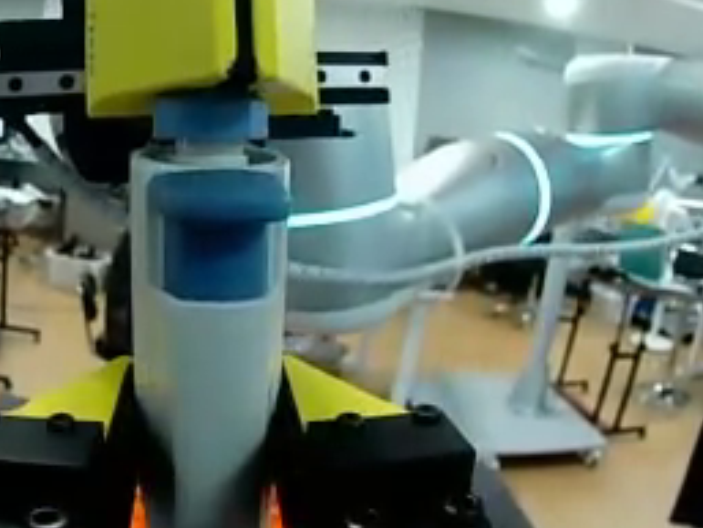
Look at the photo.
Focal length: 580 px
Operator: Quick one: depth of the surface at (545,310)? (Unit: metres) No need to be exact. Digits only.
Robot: 2.5
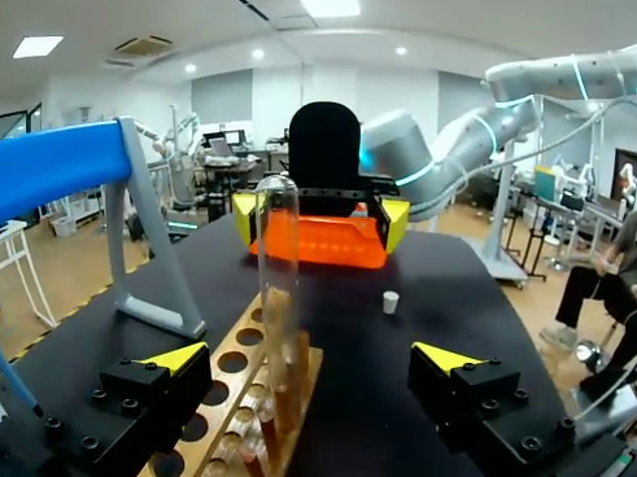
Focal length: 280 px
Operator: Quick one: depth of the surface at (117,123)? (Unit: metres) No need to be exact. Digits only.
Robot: 0.2
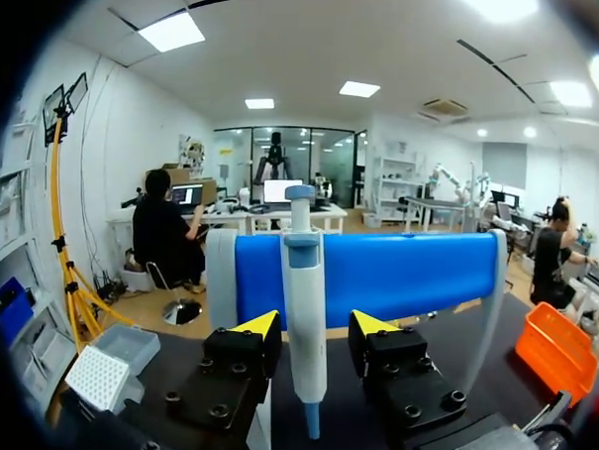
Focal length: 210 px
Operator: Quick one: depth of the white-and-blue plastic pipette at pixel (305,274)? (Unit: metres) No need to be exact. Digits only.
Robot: 0.1
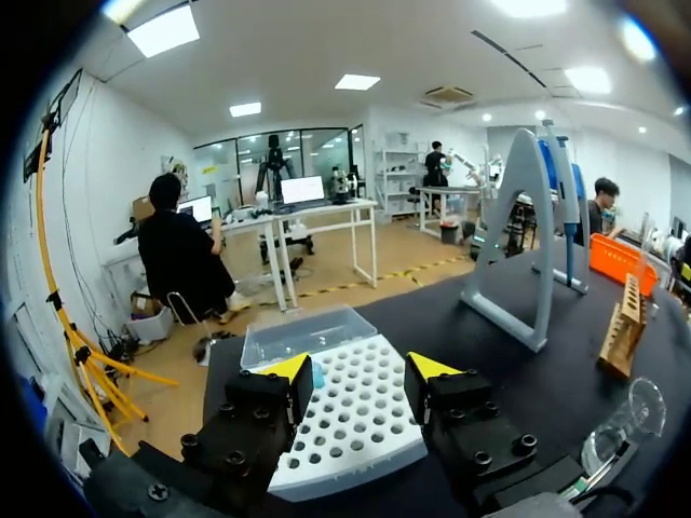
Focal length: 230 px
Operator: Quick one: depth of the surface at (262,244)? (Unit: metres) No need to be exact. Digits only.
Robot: 2.9
